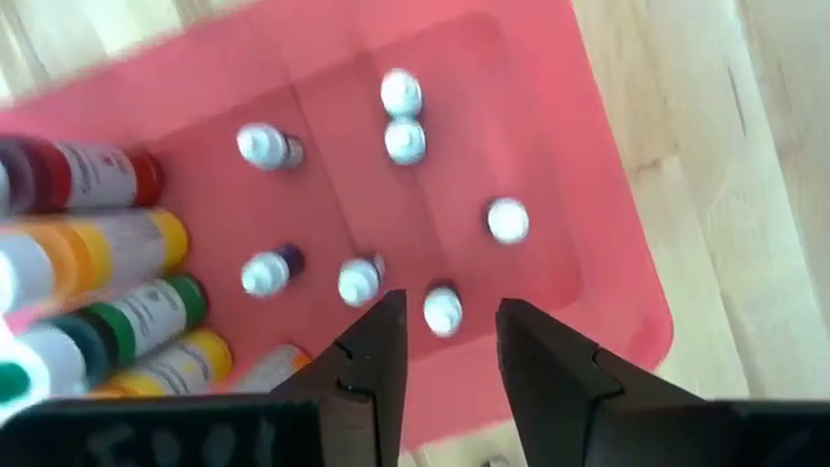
**What's the remaining forward stroke to the white cap at <27, 273> (inches)? Return JSON.**
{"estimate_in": 1.3}

**Aligning with the bottle at <59, 175>. Lateral correction? Vertical correction (inches)? Return JSON. Positive means right and up.**
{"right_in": -6.0, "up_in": 0.9}

**Give me the range from the camera to the bottle at <59, 175>. (Unit: inches) Return JSON.**
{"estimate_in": 6.4}

**so is the white cap at <27, 273> left of the tool tip or what
Return JSON.**
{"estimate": true}

